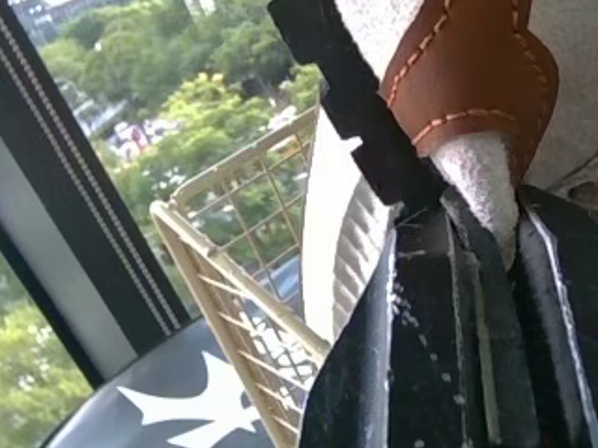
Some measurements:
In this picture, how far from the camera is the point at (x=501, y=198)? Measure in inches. 3.2 in.
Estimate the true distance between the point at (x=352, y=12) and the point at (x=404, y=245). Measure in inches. 1.2 in.
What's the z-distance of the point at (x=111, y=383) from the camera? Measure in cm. 57.2 cm.
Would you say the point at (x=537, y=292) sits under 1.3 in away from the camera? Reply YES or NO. NO.
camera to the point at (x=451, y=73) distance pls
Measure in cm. 8.3 cm.
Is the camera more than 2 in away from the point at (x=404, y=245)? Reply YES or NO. YES.
